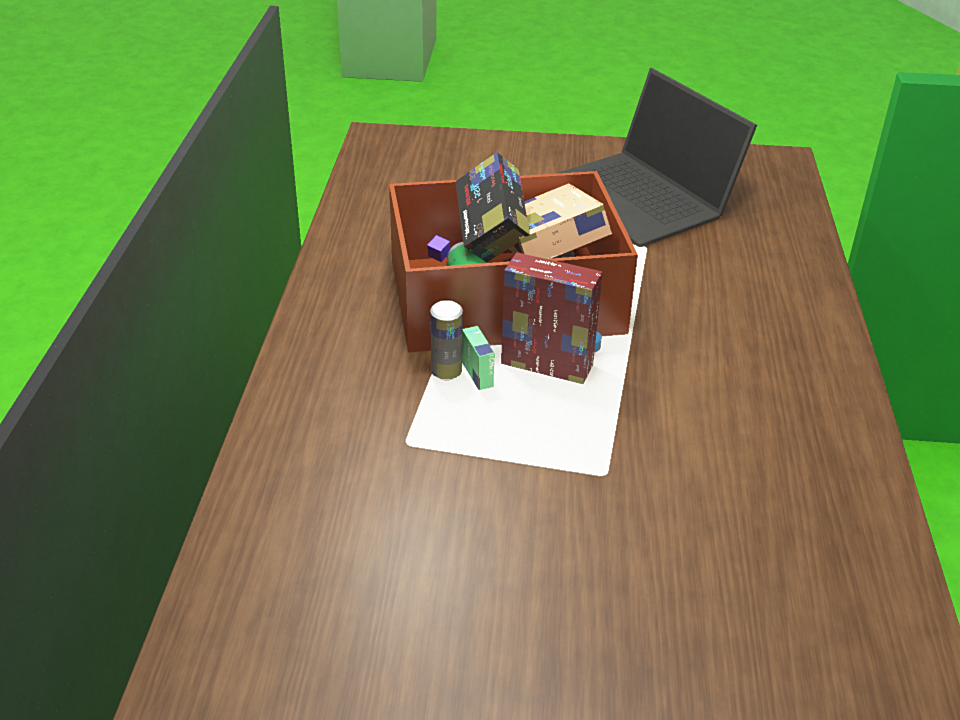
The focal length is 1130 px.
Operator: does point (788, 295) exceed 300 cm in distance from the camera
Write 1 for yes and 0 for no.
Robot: 0
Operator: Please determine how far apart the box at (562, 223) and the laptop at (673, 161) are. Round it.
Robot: 58 cm.
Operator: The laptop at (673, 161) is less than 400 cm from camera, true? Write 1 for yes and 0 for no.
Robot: 1
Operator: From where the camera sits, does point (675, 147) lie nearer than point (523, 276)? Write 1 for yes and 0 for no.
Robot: 0
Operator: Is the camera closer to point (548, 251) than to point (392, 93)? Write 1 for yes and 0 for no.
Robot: 1
